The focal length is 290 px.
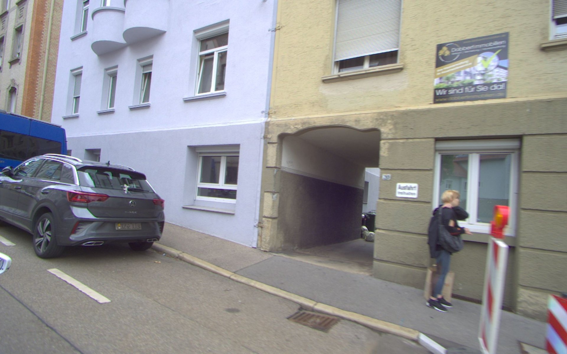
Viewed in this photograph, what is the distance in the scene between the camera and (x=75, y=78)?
1221 centimetres

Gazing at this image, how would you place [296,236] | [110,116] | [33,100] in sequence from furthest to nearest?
[33,100] → [110,116] → [296,236]

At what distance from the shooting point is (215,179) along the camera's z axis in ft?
37.6

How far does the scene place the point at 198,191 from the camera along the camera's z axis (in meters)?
8.24

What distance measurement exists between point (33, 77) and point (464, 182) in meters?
18.9

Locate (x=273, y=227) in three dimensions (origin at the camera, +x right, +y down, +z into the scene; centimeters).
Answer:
(-26, 90, 641)

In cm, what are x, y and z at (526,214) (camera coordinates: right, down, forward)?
(347, 40, 419)

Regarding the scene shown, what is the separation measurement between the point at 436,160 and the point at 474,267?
1783mm

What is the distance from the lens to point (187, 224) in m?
7.73

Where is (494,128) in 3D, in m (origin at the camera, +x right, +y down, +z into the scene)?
(3.20, -0.83, 4.46)

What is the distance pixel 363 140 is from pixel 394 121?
184 centimetres

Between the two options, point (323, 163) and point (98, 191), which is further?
point (323, 163)

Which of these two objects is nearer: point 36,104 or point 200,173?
point 200,173

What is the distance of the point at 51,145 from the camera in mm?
7839

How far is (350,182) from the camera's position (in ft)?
35.8

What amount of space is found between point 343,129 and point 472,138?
2359 mm

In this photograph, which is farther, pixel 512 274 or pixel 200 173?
pixel 200 173

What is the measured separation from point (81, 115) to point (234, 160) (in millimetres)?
6026

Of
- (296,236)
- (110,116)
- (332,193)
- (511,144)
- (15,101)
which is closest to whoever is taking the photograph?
(511,144)

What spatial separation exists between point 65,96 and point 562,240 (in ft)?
52.3

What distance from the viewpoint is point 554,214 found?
13.3 ft

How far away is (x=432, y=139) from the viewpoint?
4909 millimetres

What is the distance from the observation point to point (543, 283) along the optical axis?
4042 millimetres
